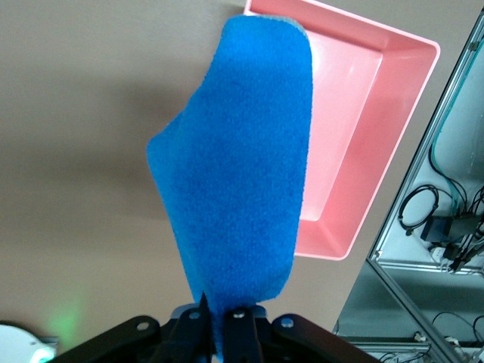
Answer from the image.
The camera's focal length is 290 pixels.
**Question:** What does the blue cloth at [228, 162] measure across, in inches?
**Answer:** 2.7in

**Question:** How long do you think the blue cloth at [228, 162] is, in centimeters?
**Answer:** 12.2cm

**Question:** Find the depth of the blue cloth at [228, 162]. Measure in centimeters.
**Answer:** 11.6cm

